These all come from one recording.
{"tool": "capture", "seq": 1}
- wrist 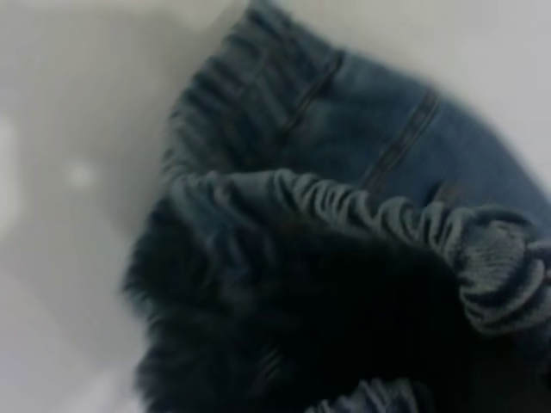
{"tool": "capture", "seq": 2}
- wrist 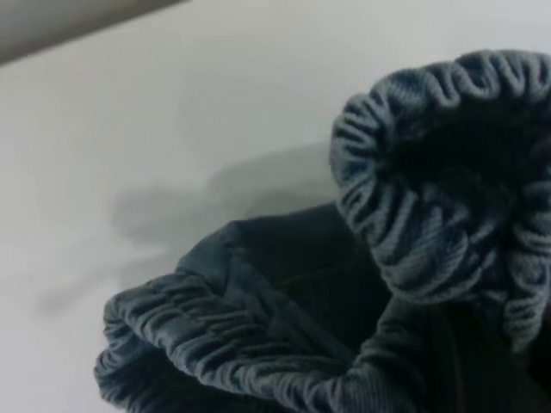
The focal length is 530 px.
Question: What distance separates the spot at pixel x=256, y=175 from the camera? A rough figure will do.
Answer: 378 mm.

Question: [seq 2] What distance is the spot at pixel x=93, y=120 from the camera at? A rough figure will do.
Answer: 371 mm.

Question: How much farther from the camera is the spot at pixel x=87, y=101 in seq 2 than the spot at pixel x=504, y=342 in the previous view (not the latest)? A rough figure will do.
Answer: 267 mm.

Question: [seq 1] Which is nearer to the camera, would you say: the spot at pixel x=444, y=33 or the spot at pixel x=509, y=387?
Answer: The spot at pixel x=509, y=387.

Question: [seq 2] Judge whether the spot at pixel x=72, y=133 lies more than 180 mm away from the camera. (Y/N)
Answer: Y.

